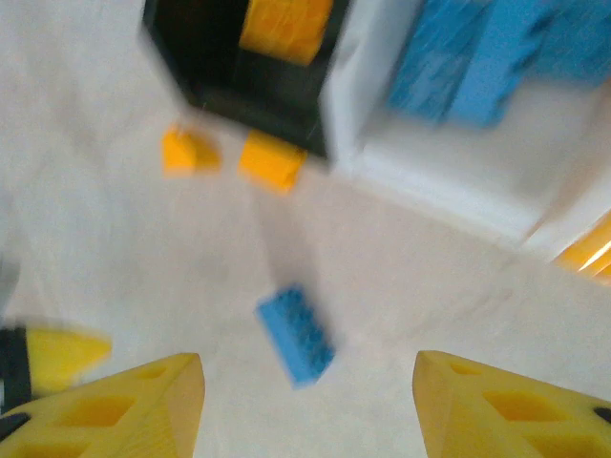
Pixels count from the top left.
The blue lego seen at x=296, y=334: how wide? 3.8 cm.
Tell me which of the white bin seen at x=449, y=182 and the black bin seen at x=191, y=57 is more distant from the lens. The black bin.
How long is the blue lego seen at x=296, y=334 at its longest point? 6.3 cm.
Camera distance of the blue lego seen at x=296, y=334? 25.2 cm.
